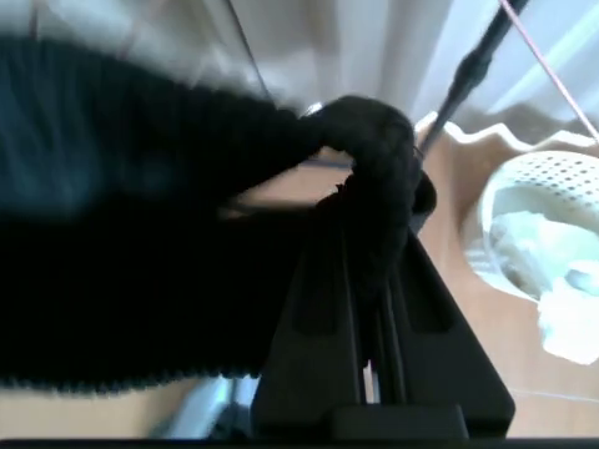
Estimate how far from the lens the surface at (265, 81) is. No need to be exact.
Around 104 cm

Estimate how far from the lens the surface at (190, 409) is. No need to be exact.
Around 100 cm

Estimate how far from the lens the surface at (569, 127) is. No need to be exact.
Around 111 cm

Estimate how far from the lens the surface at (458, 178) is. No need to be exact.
Around 127 cm

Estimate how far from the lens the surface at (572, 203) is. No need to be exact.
Around 112 cm

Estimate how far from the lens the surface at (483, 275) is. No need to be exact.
Around 112 cm

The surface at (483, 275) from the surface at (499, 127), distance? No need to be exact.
Around 49 cm

